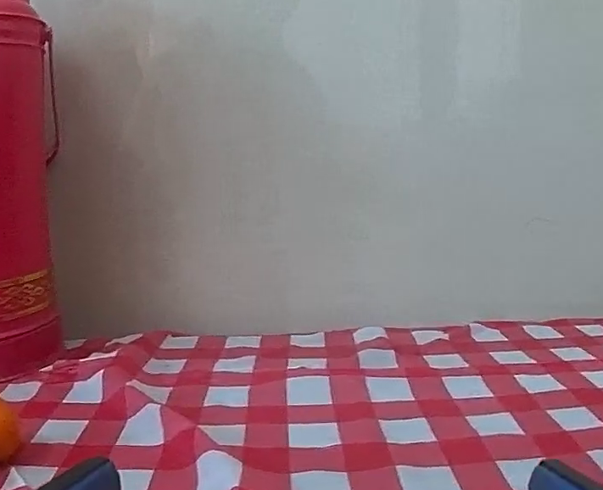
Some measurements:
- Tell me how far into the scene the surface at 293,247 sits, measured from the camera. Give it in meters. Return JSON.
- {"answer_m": 0.568}
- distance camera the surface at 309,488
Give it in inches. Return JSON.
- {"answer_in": 11.4}
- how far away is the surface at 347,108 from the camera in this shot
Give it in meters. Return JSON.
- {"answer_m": 0.555}
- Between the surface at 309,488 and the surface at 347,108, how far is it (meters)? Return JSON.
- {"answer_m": 0.359}
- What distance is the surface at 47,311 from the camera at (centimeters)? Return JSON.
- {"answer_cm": 47.7}
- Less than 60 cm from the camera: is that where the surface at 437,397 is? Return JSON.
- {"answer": true}
